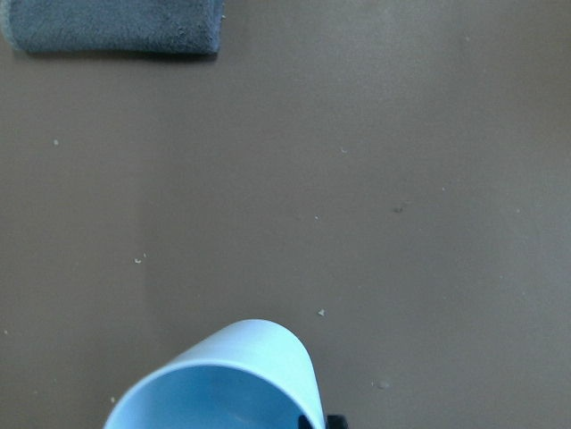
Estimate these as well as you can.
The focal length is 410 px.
**Question:** i need the depth for the spot at pixel <9, 181>
Round it. Reply in plain English.
**Answer:** I'd say 24 cm.

**Question:** Report the depth value at the spot at pixel <442, 264>. Round it. Reply in plain English.
**Answer:** About 22 cm from the camera.

**Question:** Depth to the spot at pixel <37, 399>, please. Round it. Reply in plain English.
**Answer:** Maybe 23 cm.

**Question:** At what distance from the camera does the spot at pixel <453, 399> appear? Round it. Reply in plain English.
**Answer:** 22 cm.

